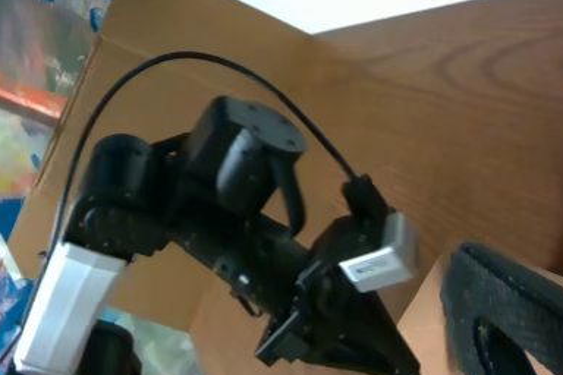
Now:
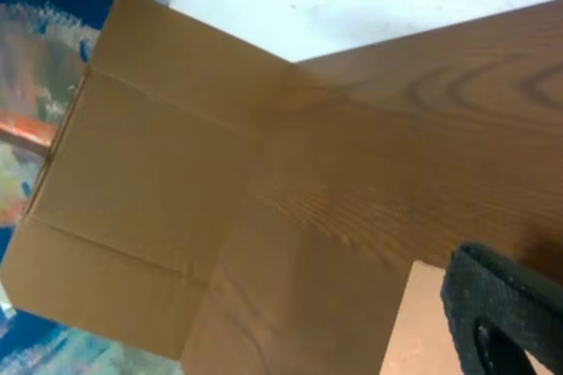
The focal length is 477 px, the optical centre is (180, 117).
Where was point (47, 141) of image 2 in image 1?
[56, 112]
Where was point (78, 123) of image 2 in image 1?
[87, 95]
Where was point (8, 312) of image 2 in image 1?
[18, 283]
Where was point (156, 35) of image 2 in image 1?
[168, 4]
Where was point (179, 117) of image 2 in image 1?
[192, 90]
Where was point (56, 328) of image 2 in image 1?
hidden
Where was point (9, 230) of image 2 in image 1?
[18, 202]
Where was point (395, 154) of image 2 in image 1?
[419, 134]
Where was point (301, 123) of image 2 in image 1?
[318, 98]
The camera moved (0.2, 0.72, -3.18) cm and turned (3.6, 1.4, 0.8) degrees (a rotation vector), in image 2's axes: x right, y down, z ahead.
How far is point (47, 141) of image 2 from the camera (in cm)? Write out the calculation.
In image 1: (56, 112)
Lens distortion: small
Corrected for the turn = (56, 112) rotated by (-3.6, -1.4, -0.8) degrees = (43, 144)
Disparity in x = 43 - 47 = -4 px, too small to triangulate
Depth ≈ 114.8 cm
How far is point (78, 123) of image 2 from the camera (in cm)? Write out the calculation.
In image 1: (87, 95)
Lens distortion: small
Corrected for the turn = (87, 95) rotated by (-3.6, -1.4, -0.8) degrees = (75, 126)
Disparity in x = 75 - 78 = -3 px, too small to triangulate
Depth ≈ 114.6 cm
